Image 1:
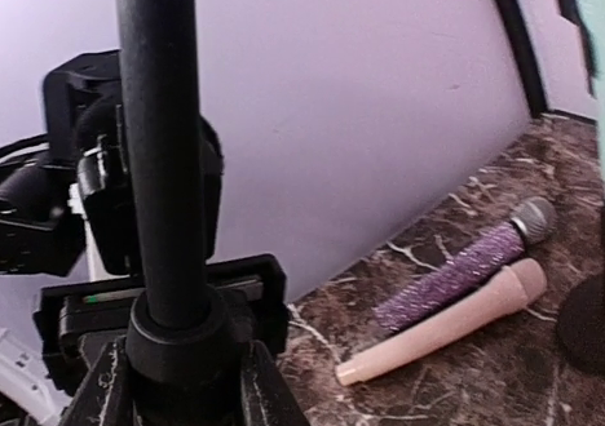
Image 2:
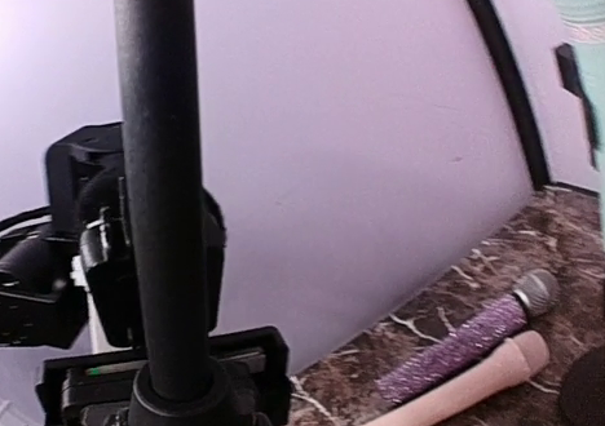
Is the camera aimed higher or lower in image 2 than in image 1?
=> Higher.
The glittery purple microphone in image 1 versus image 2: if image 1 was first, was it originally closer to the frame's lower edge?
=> No.
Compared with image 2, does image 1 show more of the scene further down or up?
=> Down.
